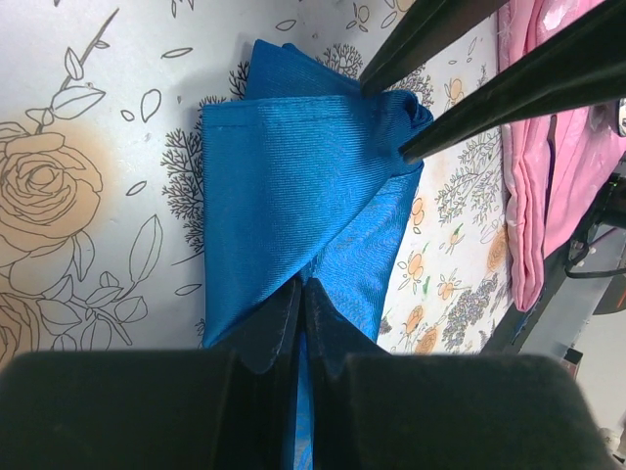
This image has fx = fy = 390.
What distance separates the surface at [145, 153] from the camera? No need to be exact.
Depth: 10 centimetres.
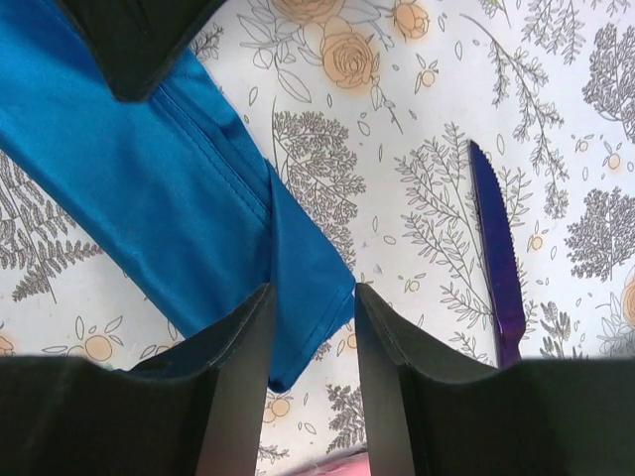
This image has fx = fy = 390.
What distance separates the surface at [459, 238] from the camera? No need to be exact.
Depth: 22 centimetres.
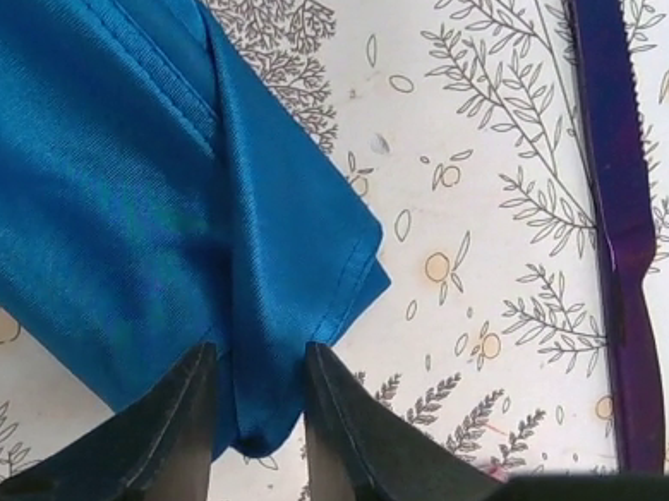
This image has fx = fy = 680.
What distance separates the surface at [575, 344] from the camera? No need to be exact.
Depth: 23 centimetres.
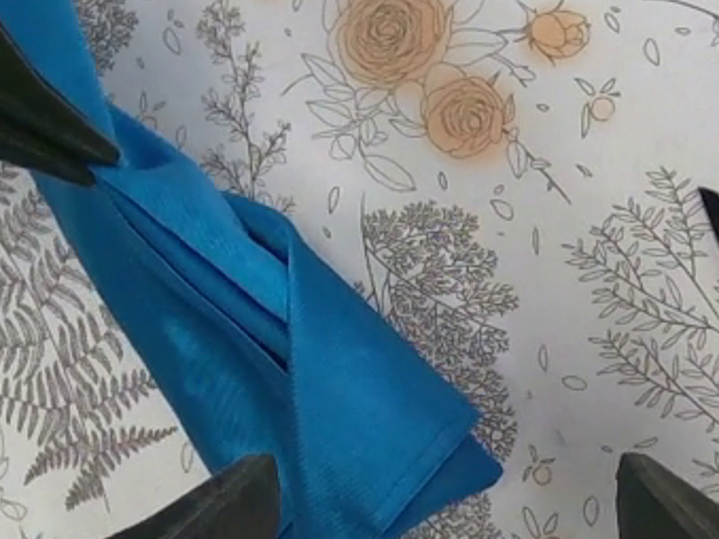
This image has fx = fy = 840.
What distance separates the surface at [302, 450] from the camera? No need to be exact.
Depth: 22 centimetres.
